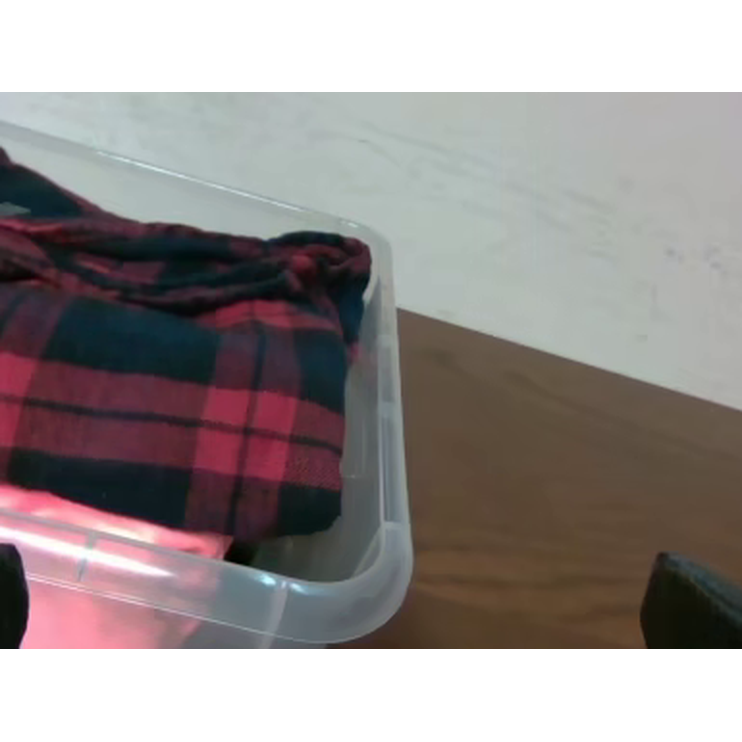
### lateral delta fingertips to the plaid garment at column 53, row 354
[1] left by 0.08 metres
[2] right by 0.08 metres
[1] left by 0.08 metres

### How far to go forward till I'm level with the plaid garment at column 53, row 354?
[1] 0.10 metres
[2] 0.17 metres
[1] 0.10 metres

